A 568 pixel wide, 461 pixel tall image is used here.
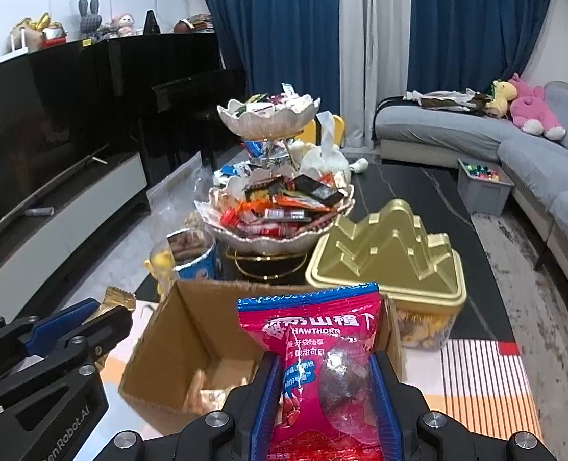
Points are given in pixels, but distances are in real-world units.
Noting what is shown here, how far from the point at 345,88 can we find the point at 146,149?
156.2 centimetres

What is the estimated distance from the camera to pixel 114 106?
1.551 metres

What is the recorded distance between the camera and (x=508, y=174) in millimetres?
1386

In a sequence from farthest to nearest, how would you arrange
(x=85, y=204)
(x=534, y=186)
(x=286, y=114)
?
(x=85, y=204)
(x=534, y=186)
(x=286, y=114)

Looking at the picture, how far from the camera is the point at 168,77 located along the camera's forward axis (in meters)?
1.960

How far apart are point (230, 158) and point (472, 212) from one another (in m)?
1.759

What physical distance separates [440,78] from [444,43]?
12.71 inches

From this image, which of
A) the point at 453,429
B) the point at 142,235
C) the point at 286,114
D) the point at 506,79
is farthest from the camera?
the point at 506,79

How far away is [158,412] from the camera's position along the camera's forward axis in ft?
0.688

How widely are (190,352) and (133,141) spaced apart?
65.31 inches

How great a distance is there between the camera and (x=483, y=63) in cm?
192.8

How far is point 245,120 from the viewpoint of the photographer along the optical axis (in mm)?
526

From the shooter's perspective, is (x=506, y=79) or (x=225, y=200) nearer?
(x=225, y=200)

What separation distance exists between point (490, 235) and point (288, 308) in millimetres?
1545

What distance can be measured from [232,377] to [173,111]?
6.078 ft

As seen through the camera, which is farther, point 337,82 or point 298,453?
point 337,82

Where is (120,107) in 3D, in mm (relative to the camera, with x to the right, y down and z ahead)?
(-952, -733, 1548)

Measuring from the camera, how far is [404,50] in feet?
6.877

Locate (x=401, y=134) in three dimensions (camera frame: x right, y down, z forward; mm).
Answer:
(660, -578, 1684)

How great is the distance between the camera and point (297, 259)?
1.943 ft

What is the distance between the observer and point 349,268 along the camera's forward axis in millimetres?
372

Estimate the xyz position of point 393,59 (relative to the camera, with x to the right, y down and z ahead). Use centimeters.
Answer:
(81.2, -141.0, 215.4)

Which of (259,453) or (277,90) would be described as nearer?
(259,453)
